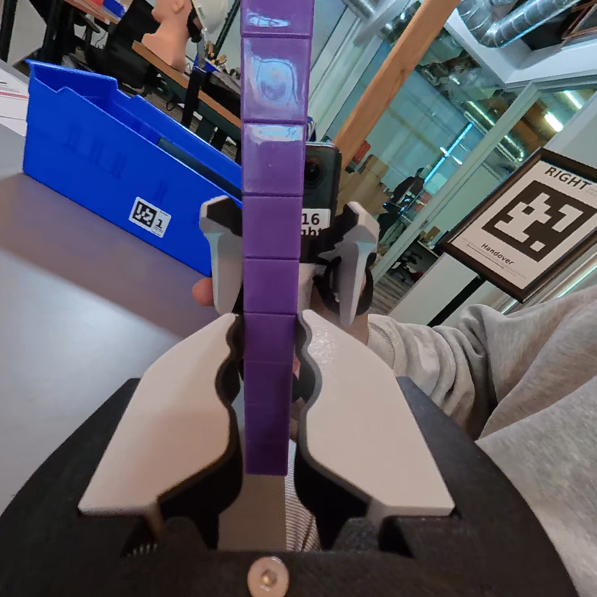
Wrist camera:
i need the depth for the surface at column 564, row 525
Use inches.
9.6 inches
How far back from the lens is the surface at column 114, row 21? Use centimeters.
349.5 centimeters
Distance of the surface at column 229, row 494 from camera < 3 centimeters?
no
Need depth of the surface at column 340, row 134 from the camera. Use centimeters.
285.4 centimeters
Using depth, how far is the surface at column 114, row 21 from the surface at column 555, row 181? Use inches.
164.1 inches
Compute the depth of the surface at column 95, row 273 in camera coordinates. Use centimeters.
30.8 centimeters
